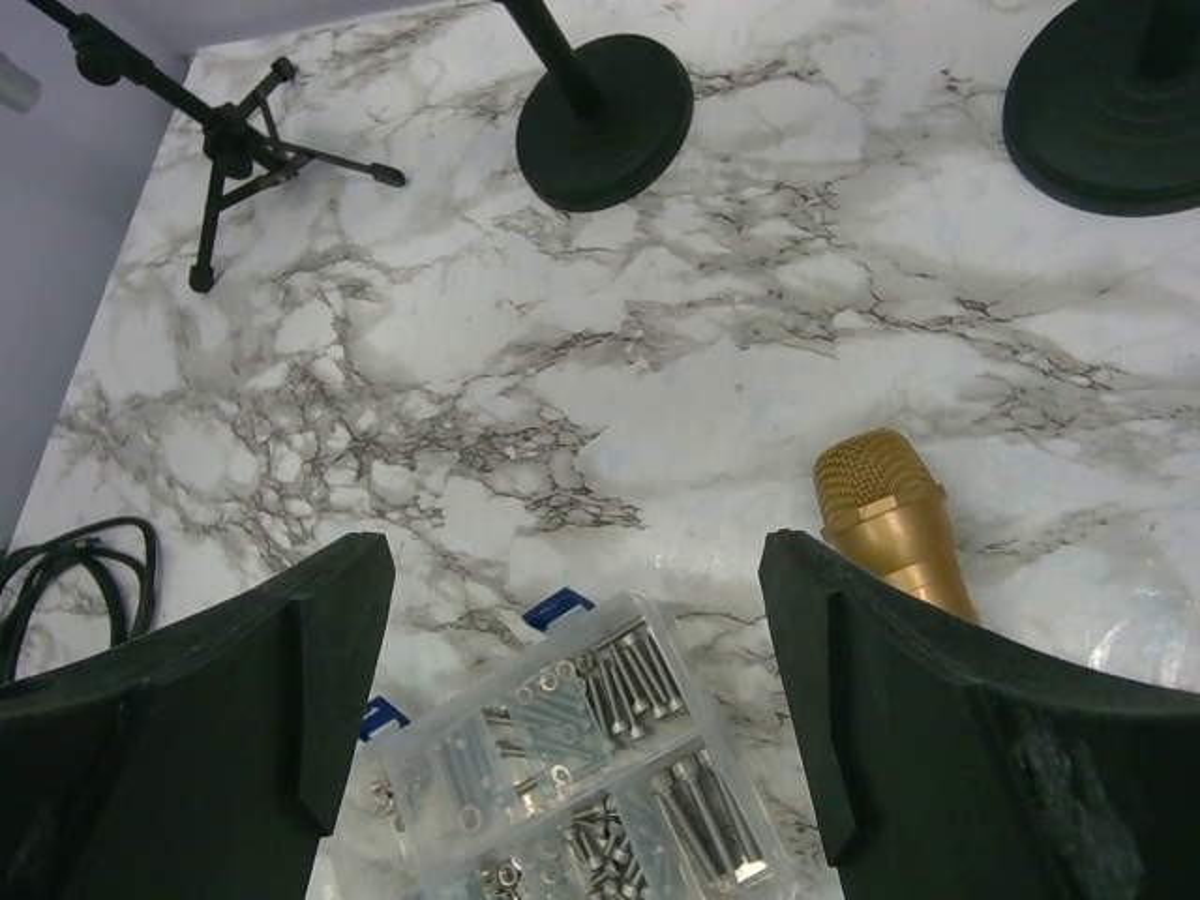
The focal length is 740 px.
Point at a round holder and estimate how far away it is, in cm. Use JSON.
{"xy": [582, 164], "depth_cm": 41.8}
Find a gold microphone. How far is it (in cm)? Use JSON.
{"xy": [882, 501], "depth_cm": 27.2}
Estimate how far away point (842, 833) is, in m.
0.103
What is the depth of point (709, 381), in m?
0.367
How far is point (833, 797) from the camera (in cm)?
10.7
